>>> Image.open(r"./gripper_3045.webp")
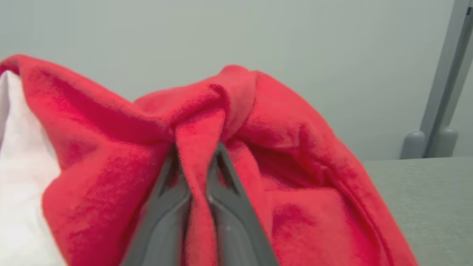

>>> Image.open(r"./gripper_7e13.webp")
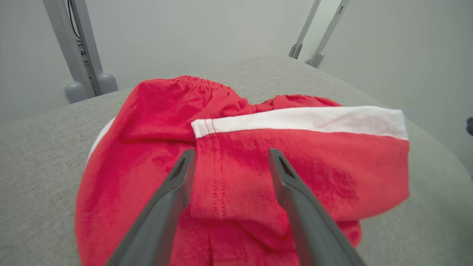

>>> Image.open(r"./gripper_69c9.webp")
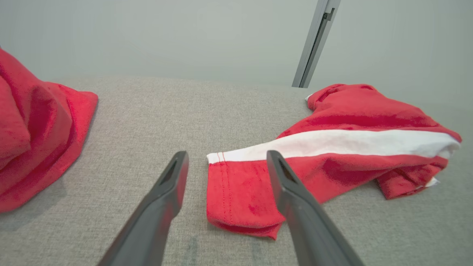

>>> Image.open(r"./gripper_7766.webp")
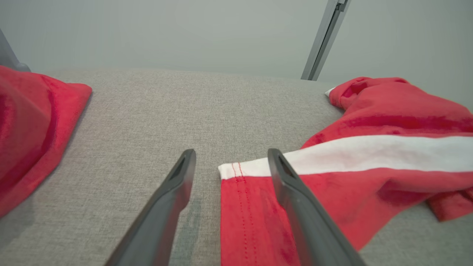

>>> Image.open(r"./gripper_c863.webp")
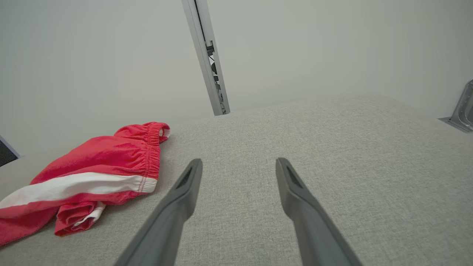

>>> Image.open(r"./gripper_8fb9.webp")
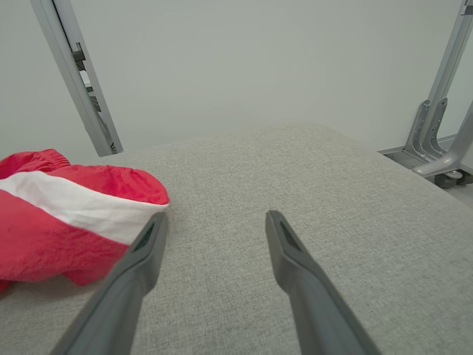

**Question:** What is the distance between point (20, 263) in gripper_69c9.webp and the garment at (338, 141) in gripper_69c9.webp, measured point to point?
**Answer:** 27.0 cm

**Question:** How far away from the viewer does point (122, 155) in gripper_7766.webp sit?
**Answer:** 15.6 cm

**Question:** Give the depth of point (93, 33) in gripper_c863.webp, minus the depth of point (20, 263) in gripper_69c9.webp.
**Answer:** 46.0 cm

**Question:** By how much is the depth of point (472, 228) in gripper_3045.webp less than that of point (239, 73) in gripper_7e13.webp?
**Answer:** 6.0 cm

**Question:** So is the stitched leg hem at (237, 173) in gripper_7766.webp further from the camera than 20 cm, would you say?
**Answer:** No

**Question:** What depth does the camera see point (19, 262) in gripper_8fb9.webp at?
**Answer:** 12.6 cm

